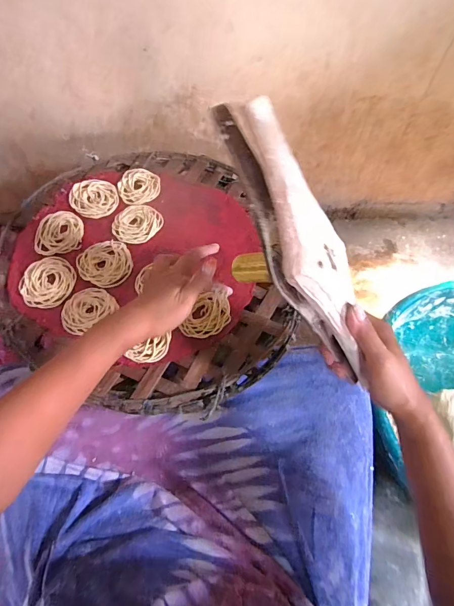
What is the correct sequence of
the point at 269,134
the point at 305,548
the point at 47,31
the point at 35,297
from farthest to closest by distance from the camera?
1. the point at 47,31
2. the point at 35,297
3. the point at 305,548
4. the point at 269,134

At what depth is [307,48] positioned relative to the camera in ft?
1.983

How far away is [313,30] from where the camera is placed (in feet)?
1.915

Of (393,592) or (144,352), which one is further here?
(393,592)

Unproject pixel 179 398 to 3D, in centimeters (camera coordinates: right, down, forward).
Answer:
(-5.5, 11.2, 43.8)

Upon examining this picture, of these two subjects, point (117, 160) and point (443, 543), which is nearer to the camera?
point (443, 543)

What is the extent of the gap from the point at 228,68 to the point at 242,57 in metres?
0.027

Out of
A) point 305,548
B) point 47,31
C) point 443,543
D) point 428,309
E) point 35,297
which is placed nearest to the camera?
point 443,543

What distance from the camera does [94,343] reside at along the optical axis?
1.212 feet

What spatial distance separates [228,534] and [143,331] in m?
0.281

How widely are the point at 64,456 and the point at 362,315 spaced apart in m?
0.420

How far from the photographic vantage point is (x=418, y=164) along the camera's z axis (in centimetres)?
84.3

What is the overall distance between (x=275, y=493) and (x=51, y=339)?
1.138 feet

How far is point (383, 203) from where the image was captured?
0.934m

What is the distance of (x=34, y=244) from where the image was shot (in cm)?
53.4

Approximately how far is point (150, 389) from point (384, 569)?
1.417 feet

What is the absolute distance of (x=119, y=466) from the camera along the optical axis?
516 mm

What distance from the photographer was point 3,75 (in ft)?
1.968

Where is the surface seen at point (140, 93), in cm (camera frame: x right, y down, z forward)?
(-14.9, -36.2, 64.6)

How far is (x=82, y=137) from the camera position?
701 millimetres

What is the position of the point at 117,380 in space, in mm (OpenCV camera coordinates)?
(-133, 93, 453)

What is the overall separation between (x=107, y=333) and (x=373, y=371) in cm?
26.3

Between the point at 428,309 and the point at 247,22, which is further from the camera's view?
the point at 428,309
